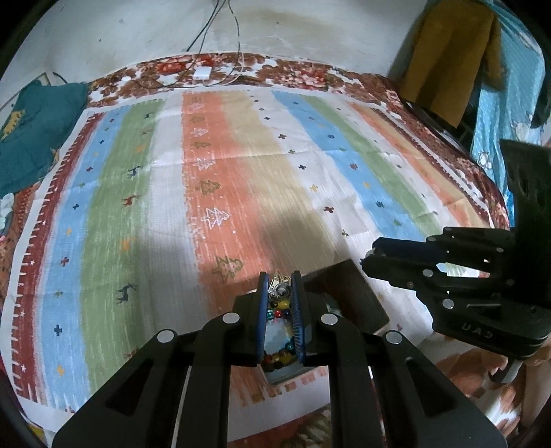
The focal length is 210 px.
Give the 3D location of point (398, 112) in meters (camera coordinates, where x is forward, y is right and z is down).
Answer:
(0.901, 0.656, -0.632)

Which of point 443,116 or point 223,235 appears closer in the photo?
point 223,235

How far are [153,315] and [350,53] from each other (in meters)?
1.43

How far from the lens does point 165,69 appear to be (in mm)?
629

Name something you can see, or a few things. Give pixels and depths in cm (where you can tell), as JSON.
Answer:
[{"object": "open metal jewelry box", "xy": [348, 297], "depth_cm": 23.9}, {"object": "yellow garment", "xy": [447, 58]}, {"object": "striped cloth", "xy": [240, 179], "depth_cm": 36.5}, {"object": "multicoloured bead string", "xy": [277, 312]}]

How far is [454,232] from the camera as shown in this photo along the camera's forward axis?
0.13m

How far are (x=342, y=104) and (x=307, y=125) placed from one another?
34.6 cm

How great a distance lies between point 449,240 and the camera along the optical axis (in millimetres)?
130

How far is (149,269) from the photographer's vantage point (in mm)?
235

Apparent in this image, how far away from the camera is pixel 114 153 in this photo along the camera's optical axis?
34.8 centimetres

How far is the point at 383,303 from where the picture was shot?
0.862ft

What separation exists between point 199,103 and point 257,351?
0.66m

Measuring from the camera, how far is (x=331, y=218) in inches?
13.79

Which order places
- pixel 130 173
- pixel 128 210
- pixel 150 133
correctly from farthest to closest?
pixel 150 133 → pixel 130 173 → pixel 128 210

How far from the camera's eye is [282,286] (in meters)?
0.13

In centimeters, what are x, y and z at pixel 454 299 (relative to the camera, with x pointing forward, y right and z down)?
(7.9, 9.2, 3.8)

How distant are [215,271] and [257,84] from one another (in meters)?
0.75
